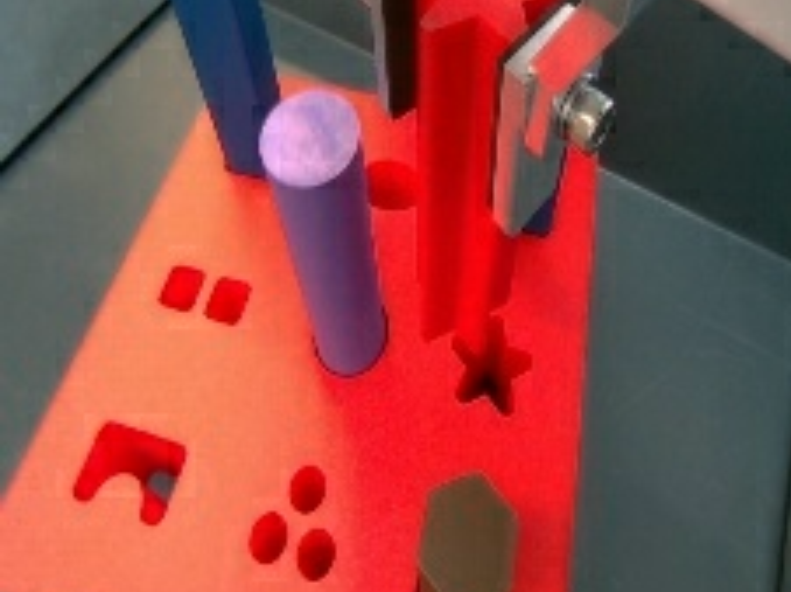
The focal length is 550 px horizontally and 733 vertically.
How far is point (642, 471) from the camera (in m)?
0.28
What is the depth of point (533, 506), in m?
0.22
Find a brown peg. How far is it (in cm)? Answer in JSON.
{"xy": [467, 558], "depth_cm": 16.6}
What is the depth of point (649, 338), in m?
0.31
